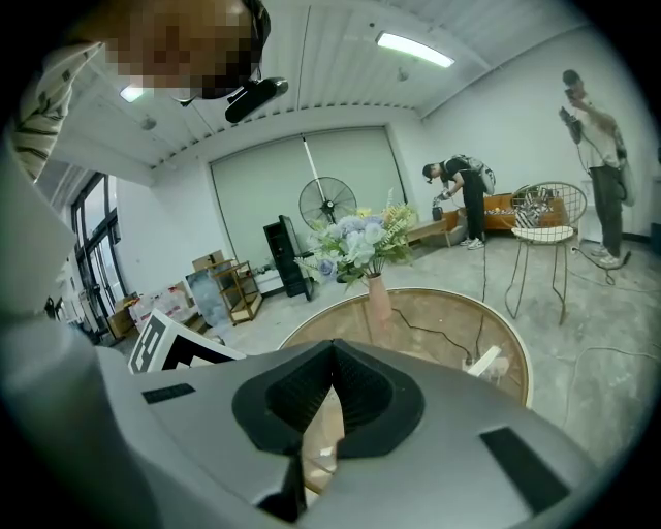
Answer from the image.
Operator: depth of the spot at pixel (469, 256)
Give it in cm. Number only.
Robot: 152.1
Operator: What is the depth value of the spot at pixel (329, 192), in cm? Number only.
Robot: 192.0
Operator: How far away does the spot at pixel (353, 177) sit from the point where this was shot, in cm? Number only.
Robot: 258.5
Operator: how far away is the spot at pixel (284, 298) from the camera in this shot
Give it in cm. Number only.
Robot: 214.2
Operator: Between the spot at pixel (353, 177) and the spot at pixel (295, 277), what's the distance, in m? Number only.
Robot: 2.011
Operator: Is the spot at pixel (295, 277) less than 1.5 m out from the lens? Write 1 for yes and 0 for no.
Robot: 0
